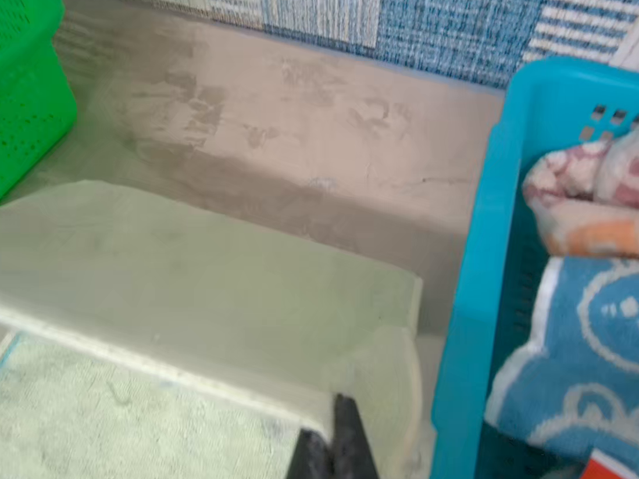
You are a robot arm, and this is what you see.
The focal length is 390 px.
When you look at this photo, can you tell me which of the two, the surface at (467, 194) or the surface at (107, 110), is positioned farther away from the camera that took it?
=> The surface at (107, 110).
What is the distance between the camera and the surface at (287, 450)?
=> 23.2 cm.
For this image, determine the depth of the surface at (527, 198).
=> 23.8 cm.
How much distance separates the camera from the surface at (473, 28)?
=> 34.5 cm.
Distance from camera to the surface at (63, 457): does it exceed 43 cm?
=> No.
